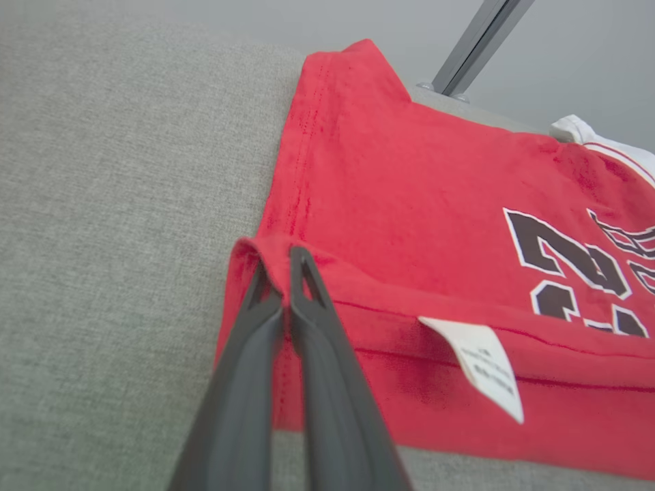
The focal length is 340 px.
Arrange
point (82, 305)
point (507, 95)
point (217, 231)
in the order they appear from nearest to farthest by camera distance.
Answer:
point (82, 305), point (217, 231), point (507, 95)

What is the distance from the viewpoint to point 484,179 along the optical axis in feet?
0.742

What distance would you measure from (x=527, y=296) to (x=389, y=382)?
9.4 cm

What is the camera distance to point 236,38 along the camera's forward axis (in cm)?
25.2

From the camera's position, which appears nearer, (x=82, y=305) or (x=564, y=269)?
(x=82, y=305)

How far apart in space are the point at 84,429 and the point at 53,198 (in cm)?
9.3

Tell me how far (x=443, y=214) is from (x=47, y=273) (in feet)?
0.624

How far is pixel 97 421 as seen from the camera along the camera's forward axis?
3.80 inches

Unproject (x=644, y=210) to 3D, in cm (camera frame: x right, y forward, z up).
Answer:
(23.3, 25.8, 2.6)

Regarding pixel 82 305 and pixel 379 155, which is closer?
pixel 82 305

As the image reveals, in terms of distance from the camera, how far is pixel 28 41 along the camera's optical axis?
0.176 m

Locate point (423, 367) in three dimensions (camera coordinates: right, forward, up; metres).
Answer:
(0.037, 0.135, -0.048)

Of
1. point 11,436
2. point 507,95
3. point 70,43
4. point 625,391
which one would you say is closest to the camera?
point 11,436

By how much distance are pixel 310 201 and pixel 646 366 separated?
6.77 inches

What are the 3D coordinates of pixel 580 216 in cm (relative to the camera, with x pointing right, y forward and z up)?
(16.9, 23.5, 2.0)

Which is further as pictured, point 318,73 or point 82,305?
point 318,73

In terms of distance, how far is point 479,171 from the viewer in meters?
0.230

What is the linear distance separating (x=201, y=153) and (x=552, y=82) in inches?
24.89

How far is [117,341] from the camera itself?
10.9cm

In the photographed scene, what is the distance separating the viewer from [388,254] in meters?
0.166

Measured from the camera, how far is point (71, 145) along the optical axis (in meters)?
0.143

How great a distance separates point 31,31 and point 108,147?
127 millimetres

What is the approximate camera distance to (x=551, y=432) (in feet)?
0.467
